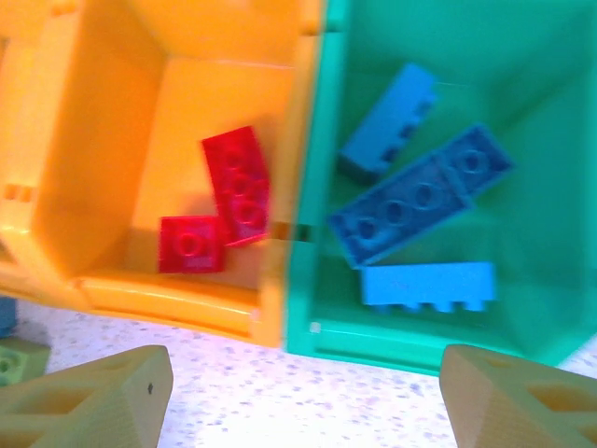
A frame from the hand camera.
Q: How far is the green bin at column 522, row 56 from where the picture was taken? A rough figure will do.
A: 18 cm
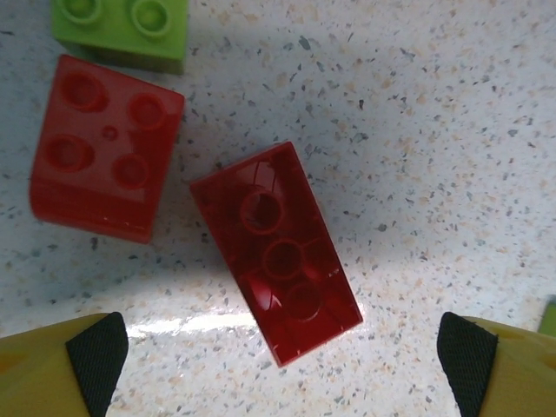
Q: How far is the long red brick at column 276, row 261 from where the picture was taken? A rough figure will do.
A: 10 cm
